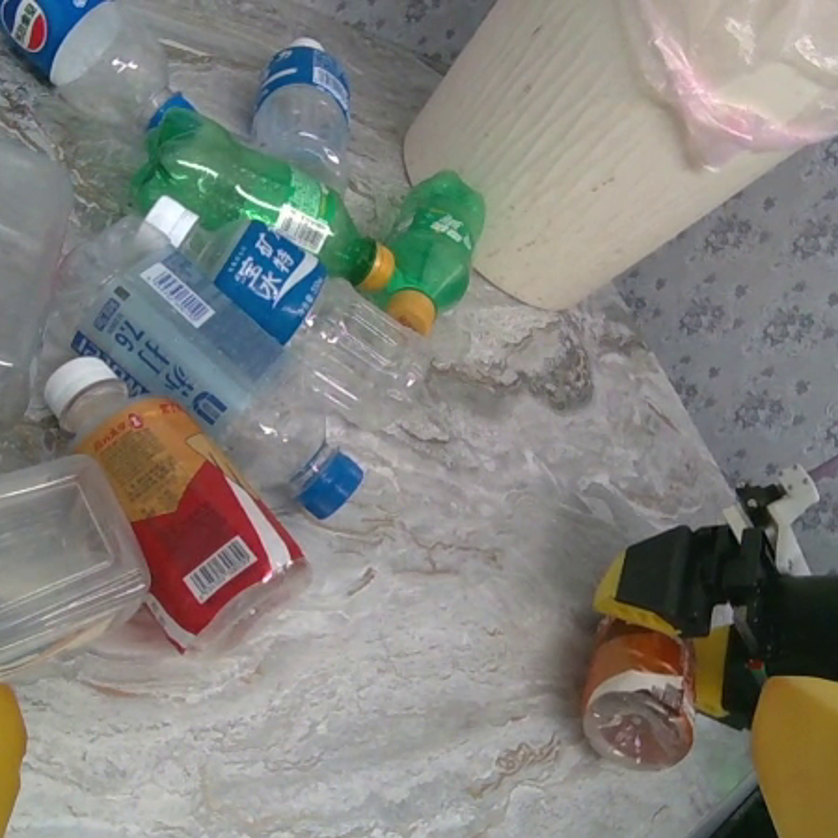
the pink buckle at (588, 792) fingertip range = No pink buckle visible.
